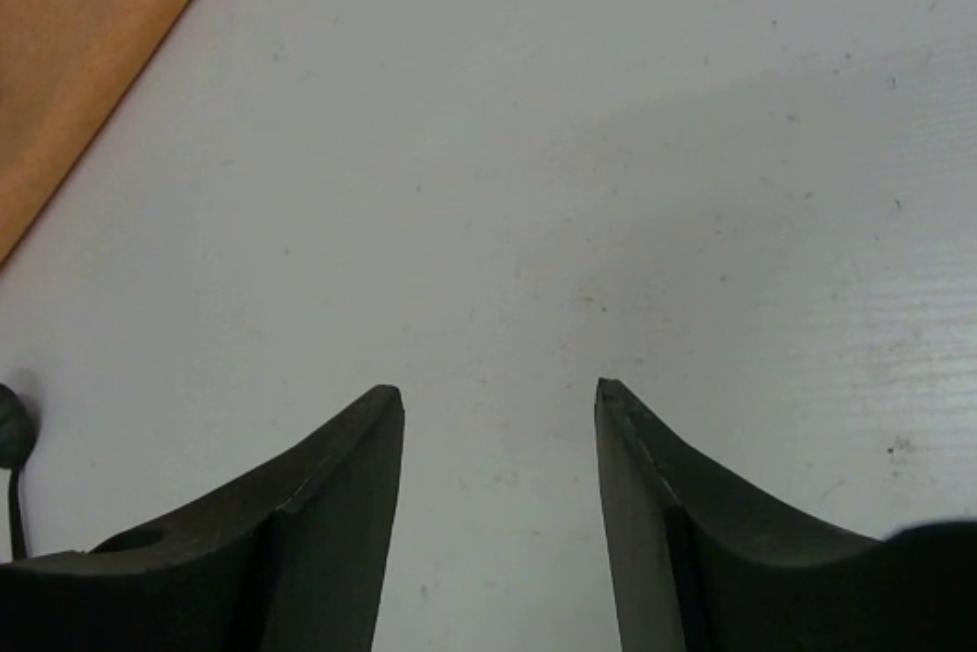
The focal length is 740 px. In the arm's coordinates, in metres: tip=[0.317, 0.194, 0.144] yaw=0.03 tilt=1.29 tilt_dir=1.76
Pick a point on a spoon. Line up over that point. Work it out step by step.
Spoon: at (2, 433)
Spot straight below the gripper: (678, 473)
Offset right in the picture ≈ -0.382 m
Offset up in the picture ≈ 0.046 m
Picture right, in the arm's axes = (cos(yaw), sin(yaw)) = (cos(0.03), sin(0.03)) = (1.000, 0.030)
Picture up, in the arm's axes = (-sin(yaw), cos(yaw)) = (-0.030, 1.000)
Move = offset right × picture right + offset up × picture up = -0.382 × (1.000, 0.030) + 0.046 × (-0.030, 1.000) = (-0.383, 0.035) m
Target = tip + move = (0.317, 0.194) + (-0.383, 0.035) = (-0.066, 0.229) m
Length of the move = √((-0.383)² + 0.035²) = 0.385 m
Already lined up (within 0.02 m)? 0.385 ≥ 0.02, so no
